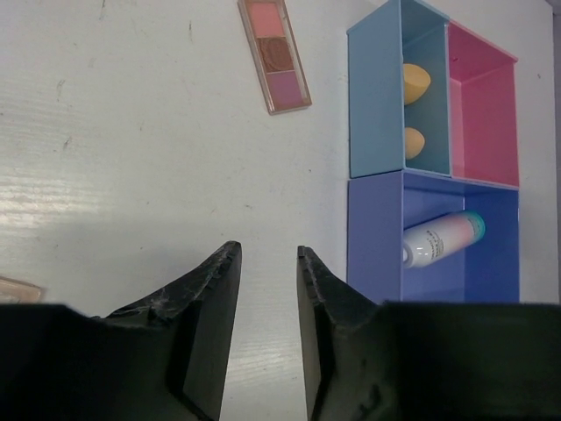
Prompt: Left or right of the claw is the multicolour palette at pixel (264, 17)?
(A) left
(B) right
Response: (A)

Prompt: How far does the white bottle sit to either side of the jaws?
(A) right 16.8 centimeters
(B) left 16.8 centimeters
Response: (A)

